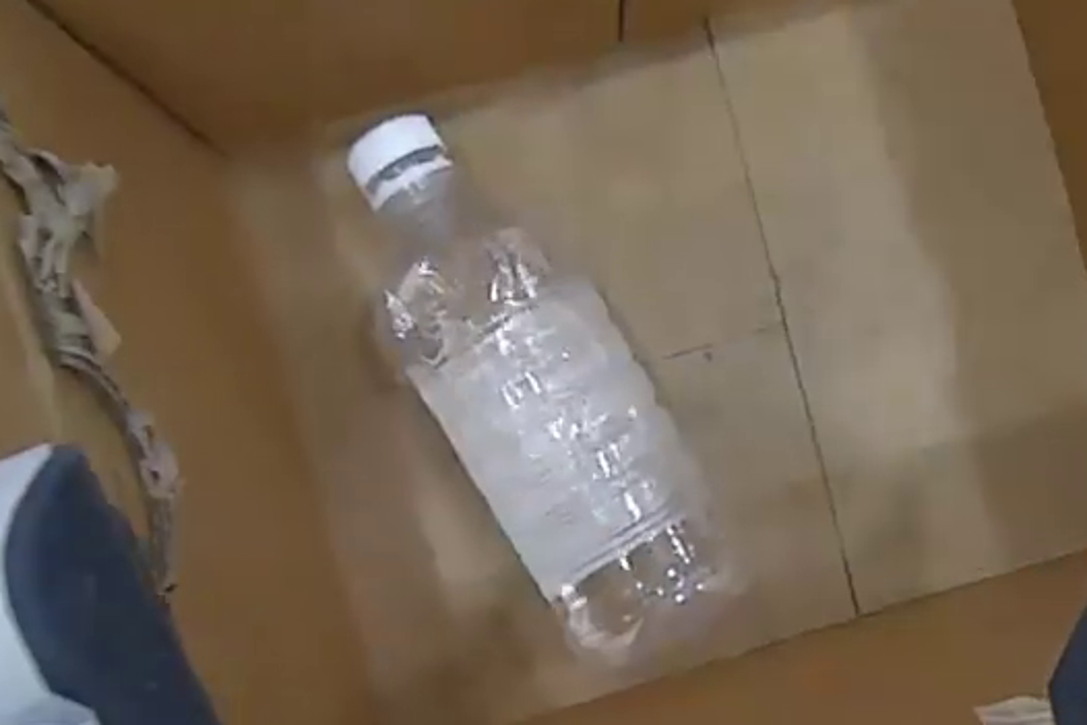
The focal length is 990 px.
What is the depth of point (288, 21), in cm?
26.2
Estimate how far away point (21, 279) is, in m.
0.190
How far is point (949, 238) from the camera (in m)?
0.357
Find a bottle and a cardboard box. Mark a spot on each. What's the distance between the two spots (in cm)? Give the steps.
Bottle: at (565, 436), depth ≈ 30.3 cm
Cardboard box: at (1079, 27), depth ≈ 31.8 cm
Gap in the image plane ≈ 21.5 cm
Depth gap = 31.8 - 30.3 = 1.5 cm
Straight-line distance = √(gap in the image plane² + depth gap²) = √(21.5² + 1.5²) = 21.6 cm
